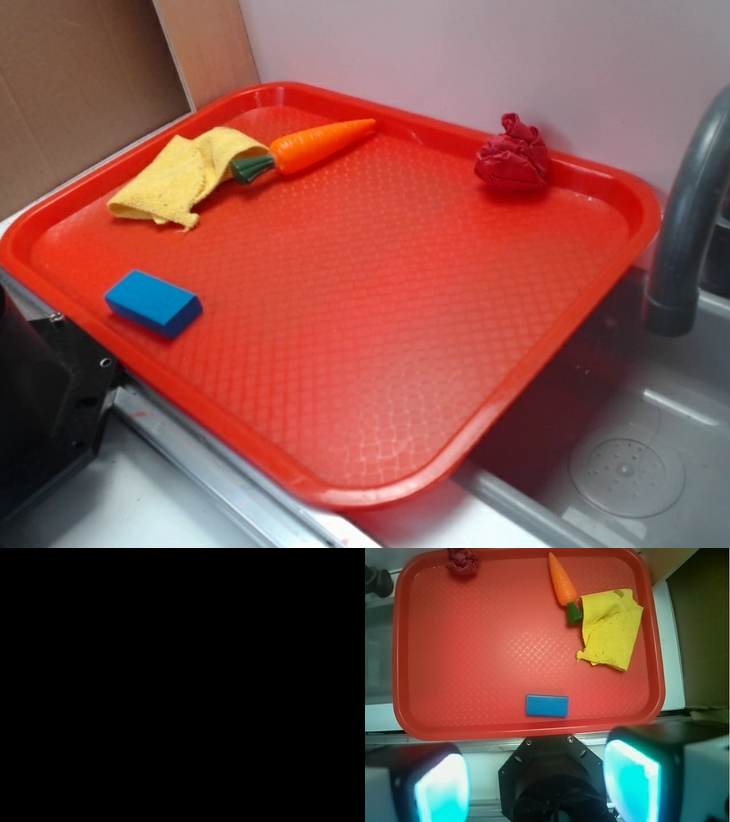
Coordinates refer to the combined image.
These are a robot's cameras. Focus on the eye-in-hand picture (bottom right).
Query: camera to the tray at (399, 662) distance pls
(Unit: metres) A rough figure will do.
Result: 0.28 metres
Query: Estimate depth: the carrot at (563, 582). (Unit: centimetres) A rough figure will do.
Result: 28 centimetres
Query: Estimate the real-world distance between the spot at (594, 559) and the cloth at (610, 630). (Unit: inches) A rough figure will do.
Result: 5 inches
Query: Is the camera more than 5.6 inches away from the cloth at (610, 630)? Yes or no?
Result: yes
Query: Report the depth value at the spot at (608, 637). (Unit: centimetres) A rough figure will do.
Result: 28 centimetres
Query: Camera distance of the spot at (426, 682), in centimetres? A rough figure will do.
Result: 29 centimetres
